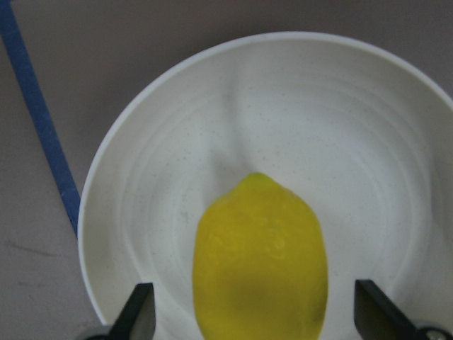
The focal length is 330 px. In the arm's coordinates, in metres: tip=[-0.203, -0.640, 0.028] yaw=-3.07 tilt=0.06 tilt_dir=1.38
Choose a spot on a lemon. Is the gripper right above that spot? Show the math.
Lemon: at (260, 272)
Spot straight below the gripper: (252, 288)
Offset right in the picture ≈ 0.001 m
Offset up in the picture ≈ 0.027 m
Picture right, in the arm's axes = (cos(yaw), sin(yaw)) = (cos(-3.07), sin(-3.07)) = (-0.997, -0.072)
Picture up, in the arm's axes = (-sin(yaw), cos(yaw)) = (0.072, -0.997)
Move = offset right × picture right + offset up × picture up = 0.001 × (-0.997, -0.072) + 0.027 × (0.072, -0.997) = (0.001, -0.027) m
Goal = tip + move = (-0.203, -0.640) + (0.001, -0.027) = (-0.202, -0.667) m
Distance to move = √(0.001² + (-0.027)²) = 0.027 m
Lined up (within 0.02 m)? 0.027 ≥ 0.02, so no
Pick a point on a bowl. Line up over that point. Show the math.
Bowl: at (326, 113)
Spot straight below the gripper: (252, 288)
Offset right in the picture ≈ 0.038 m
Offset up in the picture ≈ 0.083 m
Picture right, in the arm's axes = (cos(yaw), sin(yaw)) = (cos(-3.07), sin(-3.07)) = (-0.997, -0.072)
Picture up, in the arm's axes = (-sin(yaw), cos(yaw)) = (0.072, -0.997)
Move = offset right × picture right + offset up × picture up = 0.038 × (-0.997, -0.072) + 0.083 × (0.072, -0.997) = (-0.032, -0.085) m
Goal = tip + move = (-0.203, -0.640) + (-0.032, -0.085) = (-0.235, -0.725) m
Distance to move = √((-0.032)² + (-0.085)²) = 0.091 m
Lined up already (within 0.02 m)? 0.091 ≥ 0.02, so no
